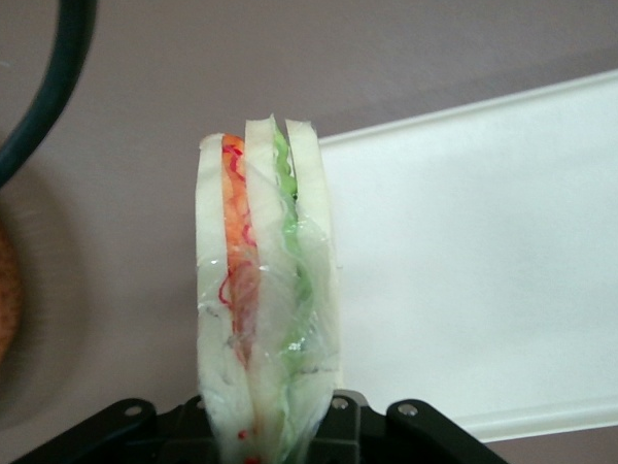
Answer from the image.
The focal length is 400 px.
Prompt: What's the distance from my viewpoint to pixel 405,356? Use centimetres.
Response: Approximately 32.5 cm.

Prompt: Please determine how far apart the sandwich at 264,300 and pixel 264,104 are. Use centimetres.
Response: Approximately 23.7 cm.

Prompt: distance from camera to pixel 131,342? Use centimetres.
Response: Approximately 35.1 cm.

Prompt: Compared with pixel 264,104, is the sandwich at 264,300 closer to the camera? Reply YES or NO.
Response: YES.

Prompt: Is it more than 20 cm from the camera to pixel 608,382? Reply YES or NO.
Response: YES.

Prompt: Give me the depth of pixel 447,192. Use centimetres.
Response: Approximately 30.7 cm.

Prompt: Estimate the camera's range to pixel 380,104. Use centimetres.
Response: Approximately 30.6 cm.

